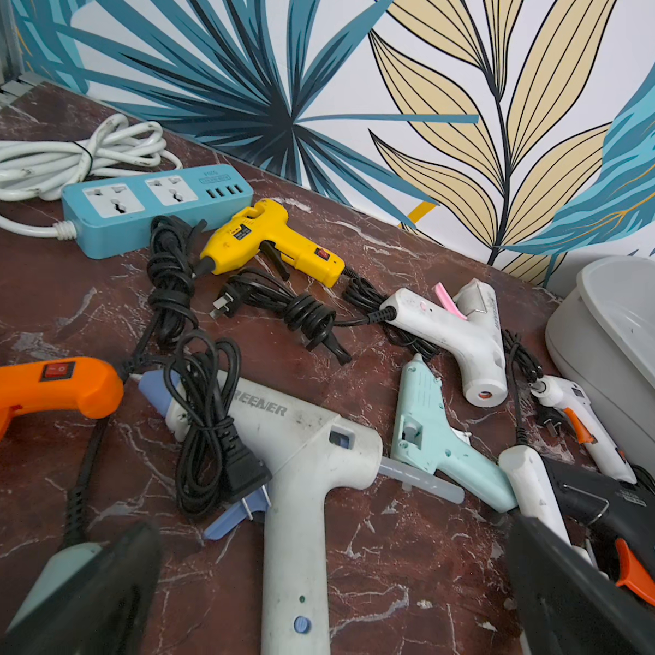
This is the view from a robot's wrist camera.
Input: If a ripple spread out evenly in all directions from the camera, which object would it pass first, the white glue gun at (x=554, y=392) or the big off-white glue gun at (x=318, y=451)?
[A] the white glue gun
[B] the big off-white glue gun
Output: [B]
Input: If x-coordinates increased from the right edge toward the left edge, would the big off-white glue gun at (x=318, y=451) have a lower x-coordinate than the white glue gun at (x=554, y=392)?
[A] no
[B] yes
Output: [A]
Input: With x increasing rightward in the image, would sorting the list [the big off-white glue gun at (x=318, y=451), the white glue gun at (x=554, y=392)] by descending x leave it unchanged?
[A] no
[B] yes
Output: [A]
